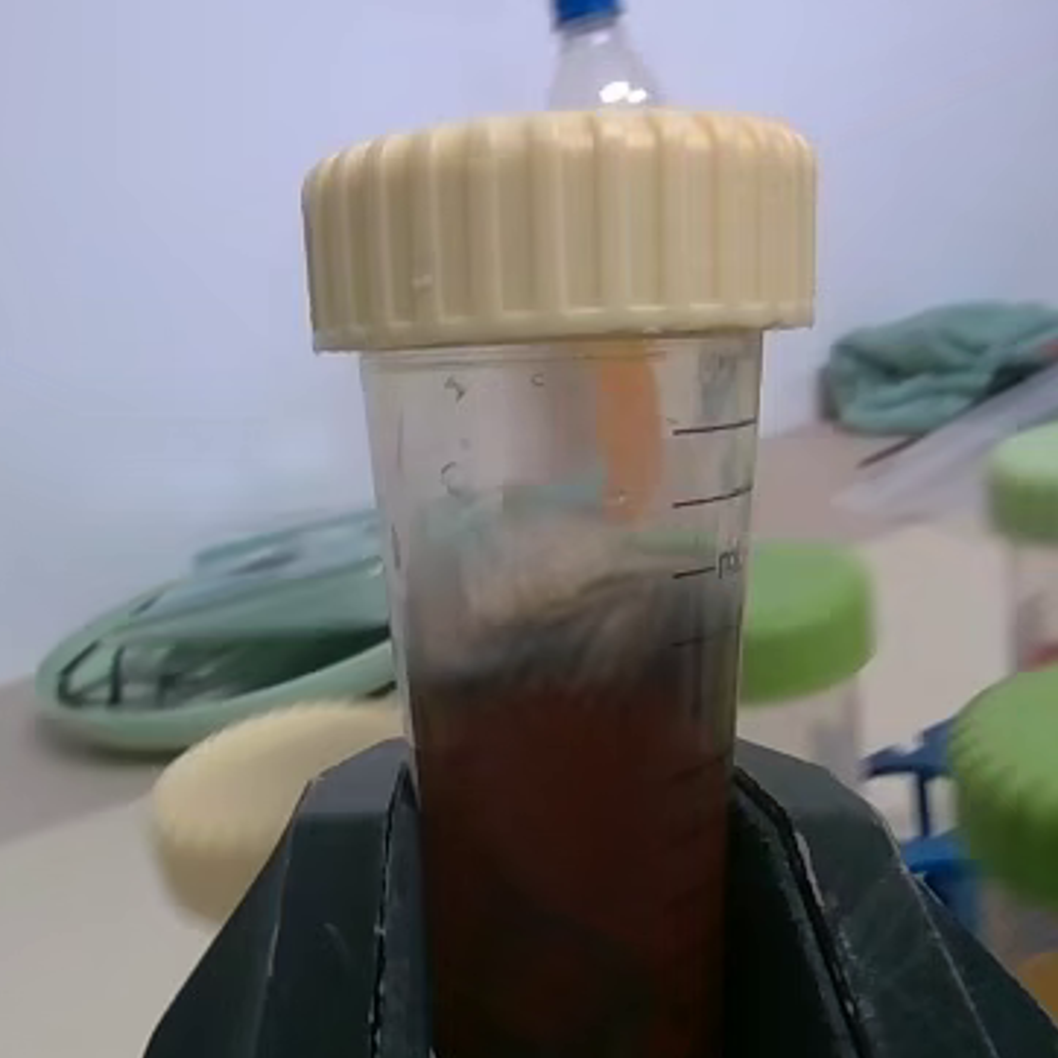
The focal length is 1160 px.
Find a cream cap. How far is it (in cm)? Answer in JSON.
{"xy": [536, 226], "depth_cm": 6.3}
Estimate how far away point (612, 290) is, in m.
0.065
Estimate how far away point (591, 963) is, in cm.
7.7
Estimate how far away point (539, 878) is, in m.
0.076
